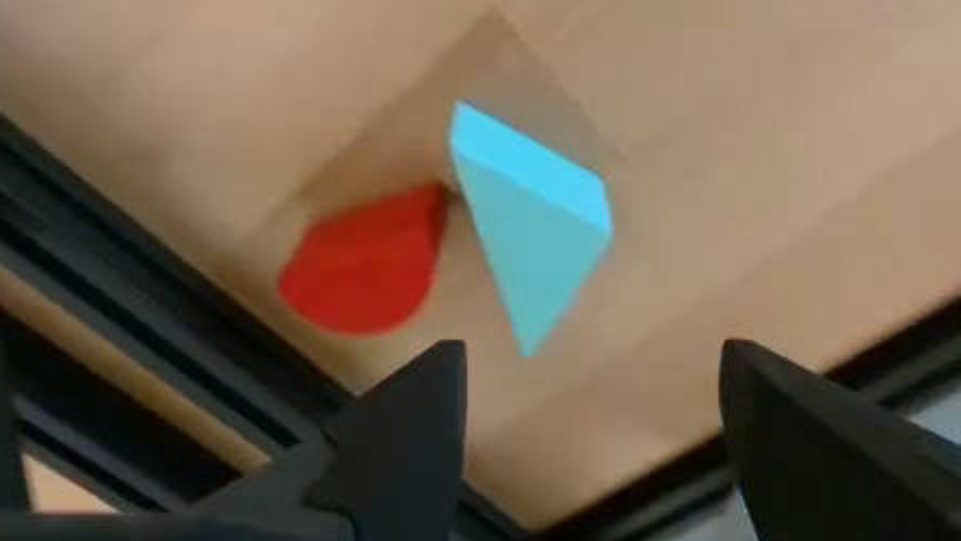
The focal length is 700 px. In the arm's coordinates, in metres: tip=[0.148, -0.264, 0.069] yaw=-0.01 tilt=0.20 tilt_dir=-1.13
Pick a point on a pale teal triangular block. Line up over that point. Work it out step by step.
Pale teal triangular block: at (529, 245)
Going straight down, the gripper lands at: (542, 215)
Error right in the image ≈ -0.003 m
Error up in the image ≈ -0.008 m
Image right, in the arm's axes = (cos(yaw), sin(yaw)) = (cos(-0.01), sin(-0.01)) = (1.000, -0.010)
Image up, in the arm's axes = (-sin(yaw), cos(yaw)) = (0.010, 1.000)
Move = error right × image right + error up × image up = -0.003 × (1.000, -0.010) + (-0.008) × (0.010, 1.000) = (-0.003, -0.008) m
Target = tip + move = (0.148, -0.264) + (-0.003, -0.008) = (0.145, -0.272) m
Length of the move = √((-0.003)² + (-0.008)²) = 0.009 m
Lined up before the move (within 0.02 m)? 0.009 < 0.02, so yes
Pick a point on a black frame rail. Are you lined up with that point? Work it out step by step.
Black frame rail: at (76, 267)
Going straight down, the gripper lands at: (542, 215)
Error right in the image ≈ -0.113 m
Error up in the image ≈ -0.018 m
Image right, in the arm's axes = (cos(yaw), sin(yaw)) = (cos(-0.01), sin(-0.01)) = (1.000, -0.010)
Image up, in the arm's axes = (-sin(yaw), cos(yaw)) = (0.010, 1.000)
Move = error right × image right + error up × image up = -0.113 × (1.000, -0.010) + (-0.018) × (0.010, 1.000) = (-0.113, -0.017) m
Target = tip + move = (0.148, -0.264) + (-0.113, -0.017) = (0.035, -0.281) m
Length of the move = √((-0.113)² + (-0.017)²) = 0.114 m
Lined up (within 0.02 m)? 0.114 ≥ 0.02, so no
